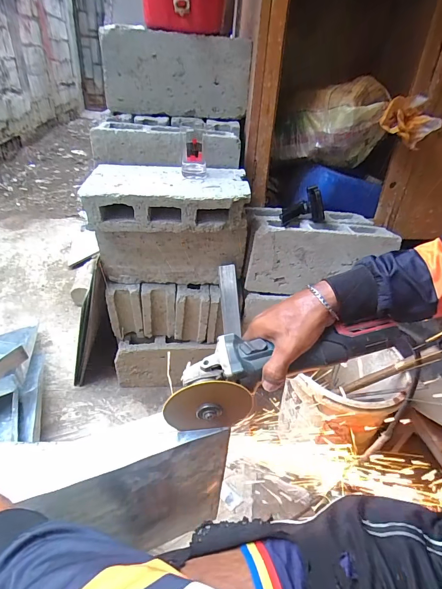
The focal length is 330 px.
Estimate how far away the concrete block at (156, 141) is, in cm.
93.6
